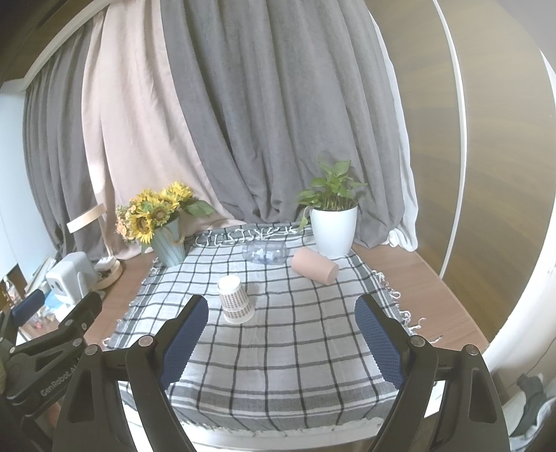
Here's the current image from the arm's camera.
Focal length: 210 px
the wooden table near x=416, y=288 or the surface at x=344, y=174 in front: The wooden table near x=416, y=288.
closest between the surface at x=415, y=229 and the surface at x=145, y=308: The surface at x=145, y=308.
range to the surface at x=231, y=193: 73.5 centimetres.
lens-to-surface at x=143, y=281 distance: 63.1 centimetres.
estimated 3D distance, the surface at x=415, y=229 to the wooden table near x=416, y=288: 21.1 centimetres.
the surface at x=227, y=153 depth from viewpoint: 64.1 centimetres.
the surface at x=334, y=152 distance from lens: 60.4 centimetres.
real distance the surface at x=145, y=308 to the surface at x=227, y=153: 54.0 centimetres.
